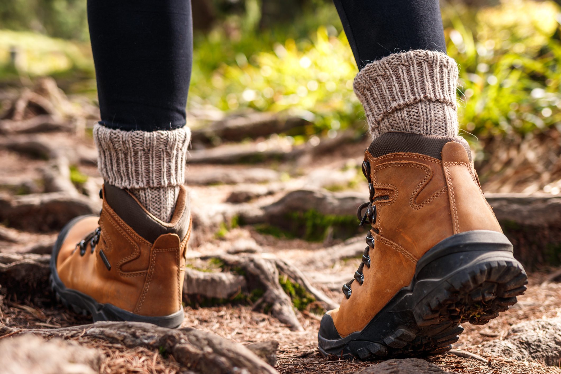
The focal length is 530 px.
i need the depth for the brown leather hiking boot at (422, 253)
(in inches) 20.3 in
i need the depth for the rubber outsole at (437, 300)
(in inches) 18.9 in
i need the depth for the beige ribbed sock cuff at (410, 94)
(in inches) 21.0 in
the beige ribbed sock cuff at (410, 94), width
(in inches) 4.0 in
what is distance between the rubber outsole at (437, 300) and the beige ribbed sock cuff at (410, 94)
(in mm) 205 mm
